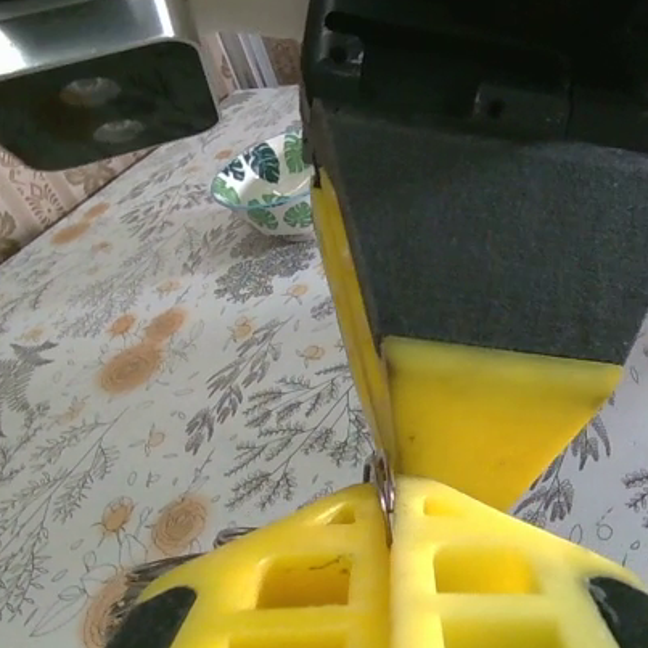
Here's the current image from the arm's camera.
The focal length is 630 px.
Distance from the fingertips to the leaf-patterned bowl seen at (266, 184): 446 mm.
